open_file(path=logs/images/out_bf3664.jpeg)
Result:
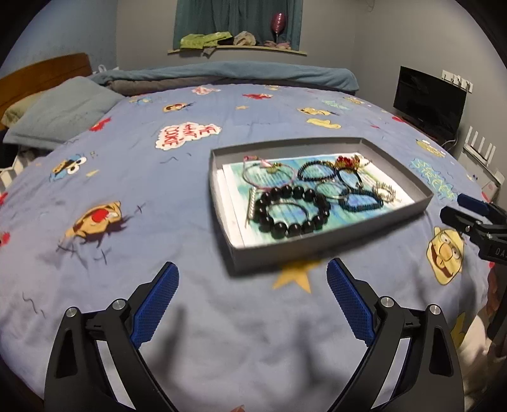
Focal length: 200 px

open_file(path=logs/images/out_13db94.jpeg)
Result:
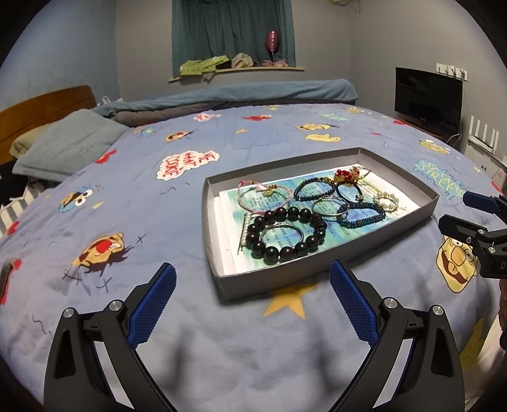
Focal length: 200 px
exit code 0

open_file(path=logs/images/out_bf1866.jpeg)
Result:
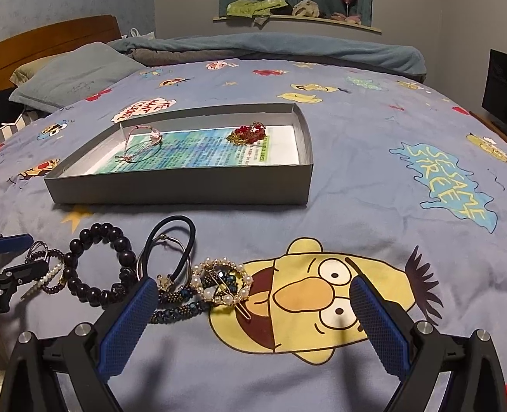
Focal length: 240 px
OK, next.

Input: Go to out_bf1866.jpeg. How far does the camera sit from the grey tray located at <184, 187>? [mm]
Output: approx. 186 millimetres
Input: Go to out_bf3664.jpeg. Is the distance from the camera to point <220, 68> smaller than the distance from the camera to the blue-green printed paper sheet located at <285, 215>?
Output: no
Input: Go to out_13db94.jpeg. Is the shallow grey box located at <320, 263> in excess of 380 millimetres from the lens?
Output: no
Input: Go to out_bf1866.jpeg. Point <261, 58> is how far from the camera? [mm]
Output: approx. 1075 millimetres
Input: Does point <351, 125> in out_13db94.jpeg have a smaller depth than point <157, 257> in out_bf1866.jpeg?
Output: no
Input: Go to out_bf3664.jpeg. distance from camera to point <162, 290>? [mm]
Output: approx. 87 millimetres
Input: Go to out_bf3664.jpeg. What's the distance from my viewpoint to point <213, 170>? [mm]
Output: approx. 254 millimetres
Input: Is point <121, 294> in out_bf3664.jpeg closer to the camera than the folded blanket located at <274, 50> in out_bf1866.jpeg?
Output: yes
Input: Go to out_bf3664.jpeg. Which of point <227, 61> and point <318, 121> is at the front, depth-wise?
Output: point <318, 121>
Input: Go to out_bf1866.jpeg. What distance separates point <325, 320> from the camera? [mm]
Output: approx. 124 millimetres
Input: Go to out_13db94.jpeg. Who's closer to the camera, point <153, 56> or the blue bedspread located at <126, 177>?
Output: the blue bedspread located at <126, 177>
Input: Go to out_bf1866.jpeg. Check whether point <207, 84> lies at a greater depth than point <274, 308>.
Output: yes
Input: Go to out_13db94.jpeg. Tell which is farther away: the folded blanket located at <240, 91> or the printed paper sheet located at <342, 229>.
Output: the folded blanket
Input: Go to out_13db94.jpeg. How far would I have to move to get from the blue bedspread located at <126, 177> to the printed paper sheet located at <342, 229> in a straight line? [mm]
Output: approx. 459 millimetres
